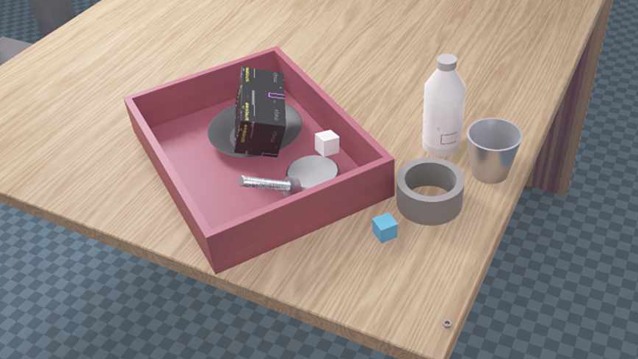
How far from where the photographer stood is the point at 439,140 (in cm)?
107.9

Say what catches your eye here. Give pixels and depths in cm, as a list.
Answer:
- bolt [284, 186]: 99.1 cm
- bottle [443, 109]: 103.7 cm
- box [260, 112]: 104.4 cm

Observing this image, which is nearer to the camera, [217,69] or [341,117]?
[341,117]

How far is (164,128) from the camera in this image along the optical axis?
1.210 metres

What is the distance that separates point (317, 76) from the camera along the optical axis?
1308 millimetres

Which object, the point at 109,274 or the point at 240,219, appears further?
the point at 109,274

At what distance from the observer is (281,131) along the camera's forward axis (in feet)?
3.432

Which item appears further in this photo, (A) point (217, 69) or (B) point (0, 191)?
(A) point (217, 69)

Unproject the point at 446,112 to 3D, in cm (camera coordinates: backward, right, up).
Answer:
(-104.1, 19.9, 10.4)

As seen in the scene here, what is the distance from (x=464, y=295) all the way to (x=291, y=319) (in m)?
0.887

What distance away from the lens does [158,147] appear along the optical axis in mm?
1048

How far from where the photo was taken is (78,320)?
1.752 meters

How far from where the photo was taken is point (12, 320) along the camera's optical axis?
1.768 m

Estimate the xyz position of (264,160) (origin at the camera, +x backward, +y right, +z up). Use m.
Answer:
(-1.120, -0.091, 0.032)

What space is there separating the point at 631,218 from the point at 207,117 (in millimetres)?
1288

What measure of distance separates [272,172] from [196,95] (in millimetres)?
242

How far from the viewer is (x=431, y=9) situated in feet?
4.854

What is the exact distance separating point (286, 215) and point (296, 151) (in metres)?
0.213
